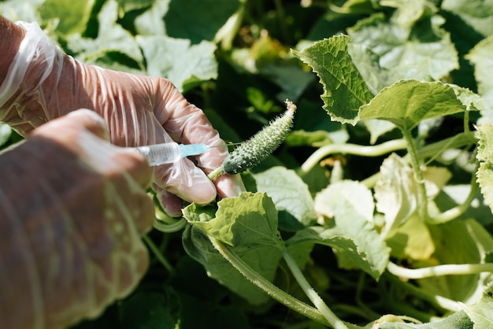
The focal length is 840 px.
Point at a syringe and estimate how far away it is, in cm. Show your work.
Location: (170, 152)
Endpoints: (139, 151), (209, 147)
Span in pixels = √((209 - 139)² + (151 - 147)²) = 70 px
True span ≈ 4.8 cm
Distance = focal length × true span / span in pixels = 840 × 4.8 / 70 = 57.6 cm
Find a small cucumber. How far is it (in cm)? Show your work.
Location: (258, 145)
Endpoints: (211, 179), (295, 110)
Span in pixels = √((295 - 211)² + (179 - 110)²) = 109 px
True span ≈ 7.1 cm
Distance = focal length × true span / span in pixels = 840 × 7.1 / 109 = 54.7 cm
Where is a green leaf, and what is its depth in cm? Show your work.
Location: (400, 52)
Endpoints: (348, 48), (457, 57)
Span in pixels = √((457 - 348)² + (57 - 48)²) = 109 px
True span ≈ 9.4 cm
Distance = focal length × true span / span in pixels = 840 × 9.4 / 109 = 72.4 cm
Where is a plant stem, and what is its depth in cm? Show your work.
Location: (267, 283)
Endpoints: (209, 238), (327, 324)
Span in pixels = √((327 - 209)² + (324 - 238)²) = 146 px
True span ≈ 9.7 cm
Distance = focal length × true span / span in pixels = 840 × 9.7 / 146 = 55.8 cm
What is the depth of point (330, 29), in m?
0.836
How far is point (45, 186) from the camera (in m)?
0.427
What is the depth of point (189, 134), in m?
0.598
